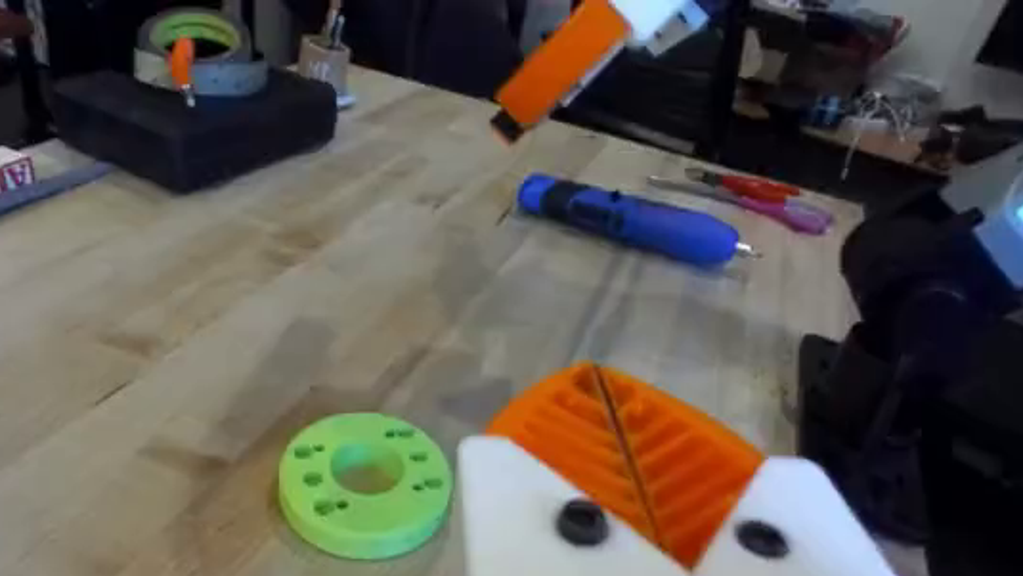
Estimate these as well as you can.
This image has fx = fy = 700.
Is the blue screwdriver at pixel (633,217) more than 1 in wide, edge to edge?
yes
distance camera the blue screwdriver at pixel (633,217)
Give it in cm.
Roughly 64.1 cm from the viewpoint.
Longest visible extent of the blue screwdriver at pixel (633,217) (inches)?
I'd guess 8.2 in.
